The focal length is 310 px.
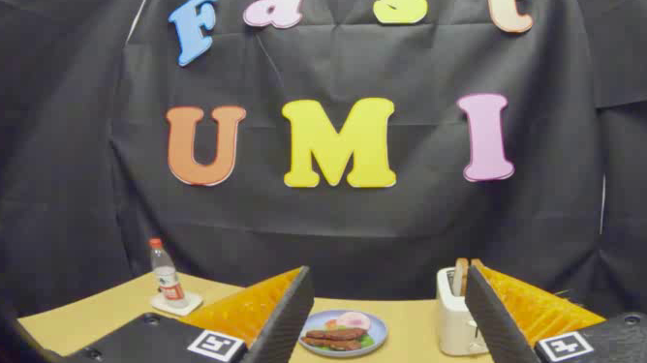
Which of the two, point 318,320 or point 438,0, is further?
point 438,0

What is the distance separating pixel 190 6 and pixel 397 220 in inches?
45.34

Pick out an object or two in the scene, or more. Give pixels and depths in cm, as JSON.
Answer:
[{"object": "white toaster", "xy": [456, 321], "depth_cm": 45.2}, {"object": "small bottle", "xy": [166, 275], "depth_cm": 65.6}]

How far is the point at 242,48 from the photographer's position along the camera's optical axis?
0.903 m

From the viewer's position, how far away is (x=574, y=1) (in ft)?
1.934

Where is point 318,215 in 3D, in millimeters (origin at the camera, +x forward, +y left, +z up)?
(887, 18, -111)

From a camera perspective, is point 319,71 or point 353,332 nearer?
point 353,332

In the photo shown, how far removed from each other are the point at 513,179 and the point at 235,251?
87.7 centimetres

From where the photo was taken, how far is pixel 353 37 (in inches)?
32.13

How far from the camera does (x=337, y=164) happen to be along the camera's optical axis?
86.5 centimetres

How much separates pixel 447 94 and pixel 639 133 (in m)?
0.578

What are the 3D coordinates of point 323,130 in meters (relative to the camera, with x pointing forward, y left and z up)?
(0.866, 0.003, 0.163)

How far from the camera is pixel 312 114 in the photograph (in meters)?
0.870

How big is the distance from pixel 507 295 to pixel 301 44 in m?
0.922

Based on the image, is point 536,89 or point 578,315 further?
point 536,89

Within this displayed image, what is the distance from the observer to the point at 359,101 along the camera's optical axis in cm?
83.5

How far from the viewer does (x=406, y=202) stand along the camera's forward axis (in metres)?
0.826

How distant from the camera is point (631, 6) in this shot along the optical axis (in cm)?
37.3
